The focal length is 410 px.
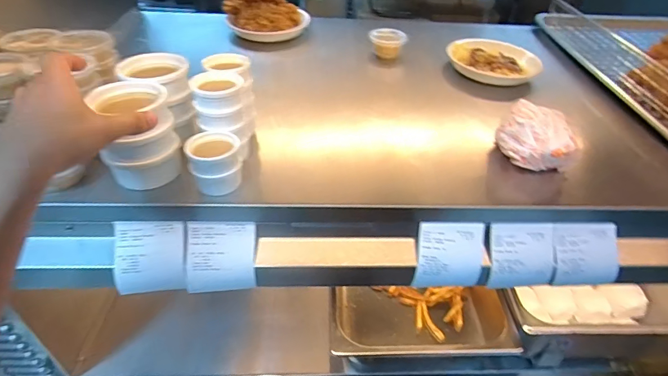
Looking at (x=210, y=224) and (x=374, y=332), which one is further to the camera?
(x=374, y=332)

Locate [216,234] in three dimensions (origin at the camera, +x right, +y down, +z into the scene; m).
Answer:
(-0.138, 0.055, 0.492)

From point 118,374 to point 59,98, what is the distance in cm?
58.9

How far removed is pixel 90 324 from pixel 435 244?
650mm

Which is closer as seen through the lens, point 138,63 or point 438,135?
point 138,63

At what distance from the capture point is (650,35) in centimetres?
82.7

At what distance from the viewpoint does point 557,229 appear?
490 millimetres

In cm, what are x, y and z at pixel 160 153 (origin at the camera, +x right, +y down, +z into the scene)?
(-20.6, -4.2, 50.1)

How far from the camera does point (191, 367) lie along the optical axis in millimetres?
768

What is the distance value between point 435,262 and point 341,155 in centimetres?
18.9

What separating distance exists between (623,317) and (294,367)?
649 millimetres

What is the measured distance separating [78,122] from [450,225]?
392mm

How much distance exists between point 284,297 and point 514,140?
557 millimetres

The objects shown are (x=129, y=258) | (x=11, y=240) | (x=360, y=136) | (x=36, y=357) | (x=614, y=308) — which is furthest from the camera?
(x=614, y=308)

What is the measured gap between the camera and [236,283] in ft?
1.607

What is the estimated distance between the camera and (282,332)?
0.835 meters

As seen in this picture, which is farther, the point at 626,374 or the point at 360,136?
the point at 626,374

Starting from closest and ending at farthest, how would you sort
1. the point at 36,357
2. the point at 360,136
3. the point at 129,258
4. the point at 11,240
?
the point at 11,240 → the point at 129,258 → the point at 360,136 → the point at 36,357

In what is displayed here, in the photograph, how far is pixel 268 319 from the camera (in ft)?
2.750

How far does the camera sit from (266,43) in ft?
2.860

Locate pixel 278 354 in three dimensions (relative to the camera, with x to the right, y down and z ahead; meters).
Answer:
(-0.108, 0.329, 0.819)

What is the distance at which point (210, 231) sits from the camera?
1.615 feet

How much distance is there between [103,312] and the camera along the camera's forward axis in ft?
2.586
